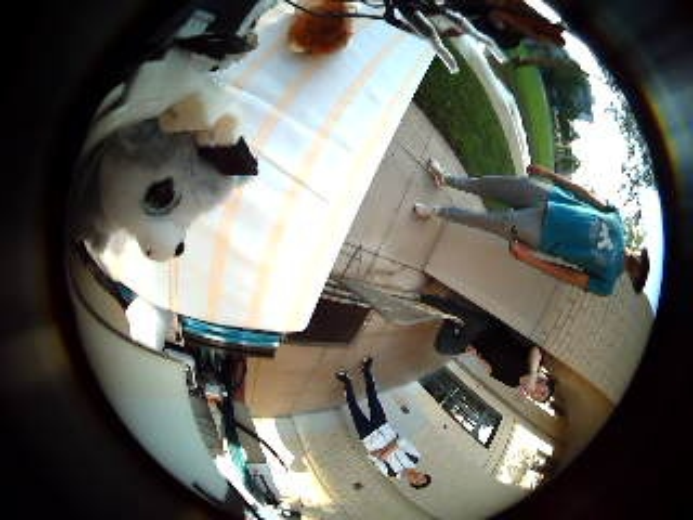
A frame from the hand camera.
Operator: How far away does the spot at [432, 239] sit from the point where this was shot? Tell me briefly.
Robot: The estimated depth of the spot at [432, 239] from the camera is 1.59 m.
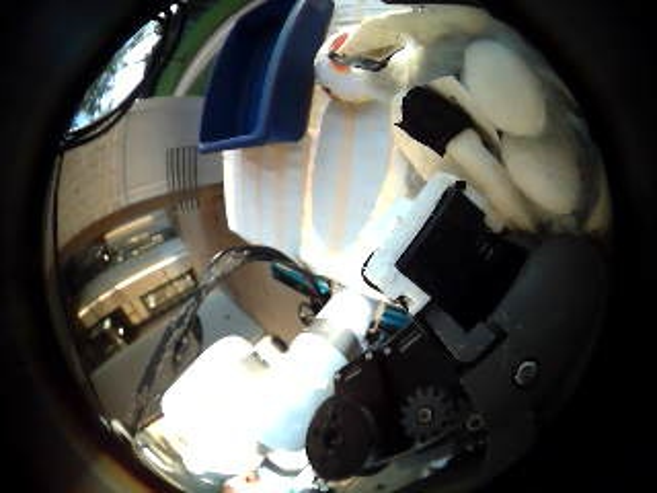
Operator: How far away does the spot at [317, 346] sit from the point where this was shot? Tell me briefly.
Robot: The estimated depth of the spot at [317, 346] from the camera is 0.20 m.
